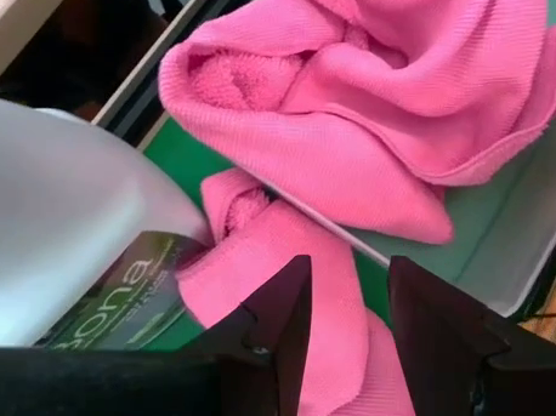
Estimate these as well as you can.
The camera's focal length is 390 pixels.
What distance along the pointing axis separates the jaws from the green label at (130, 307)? 3.6 cm.
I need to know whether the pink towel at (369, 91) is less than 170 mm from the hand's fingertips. Yes.
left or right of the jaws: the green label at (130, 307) Left.
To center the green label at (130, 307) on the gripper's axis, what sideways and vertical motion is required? Left: 7.8 cm; down: 3.5 cm.
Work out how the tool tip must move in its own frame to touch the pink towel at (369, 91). Right: 2.3 cm; up: 4.3 cm; forward: 10.5 cm.
